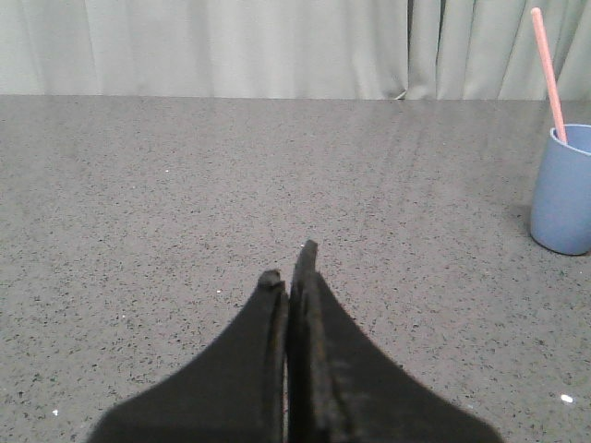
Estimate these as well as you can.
Q1. I'm wondering how far the cup located at column 563, row 188 is from the spot at column 289, row 29. I need it in centimeters. Round it. Say it as you would aloud.
A1. Fifty centimetres

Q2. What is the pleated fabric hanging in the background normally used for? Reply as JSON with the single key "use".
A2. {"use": "covering a window or screening off an area"}

Q3. Estimate depth: the spot at column 235, row 146. I need it in centimeters. Round it. Say it as you would aloud.
A3. Sixty-one centimetres

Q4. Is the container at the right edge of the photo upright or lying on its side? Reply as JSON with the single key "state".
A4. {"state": "upright"}

Q5. Depth of the spot at column 502, row 345 from the viewer? I need it in centimeters. Round it. Say it as you would aloud.
A5. Thirty-three centimetres

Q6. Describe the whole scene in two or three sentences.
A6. A speckled grey surface fills most of the view, with a pale pleated curtain hanging behind it. A light blue cup with a thin pink stick poking out of it stands at the right edge. The dark, blurry gripper reaches in from the bottom of the photo, and the rest of the surface is bare.

